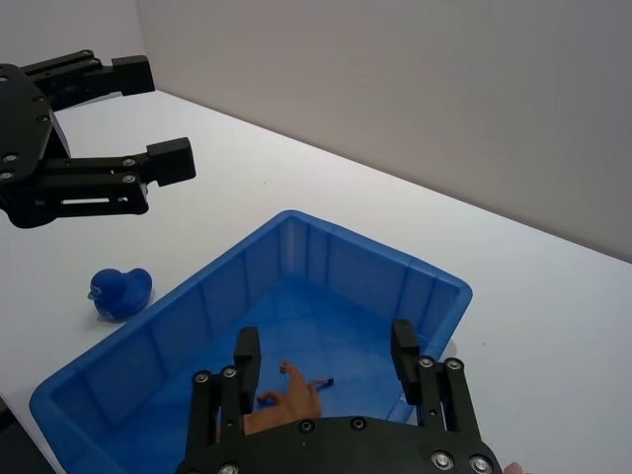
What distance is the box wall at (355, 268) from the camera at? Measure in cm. Approx. 34.1 centimeters
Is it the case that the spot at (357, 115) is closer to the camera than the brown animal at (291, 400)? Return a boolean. False
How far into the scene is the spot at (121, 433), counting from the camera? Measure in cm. Approx. 26.0 centimeters
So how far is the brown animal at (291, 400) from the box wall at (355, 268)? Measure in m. Approx. 0.129 meters
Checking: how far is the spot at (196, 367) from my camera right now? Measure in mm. Approx. 300 millimeters
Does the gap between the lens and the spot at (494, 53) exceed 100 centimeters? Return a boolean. False
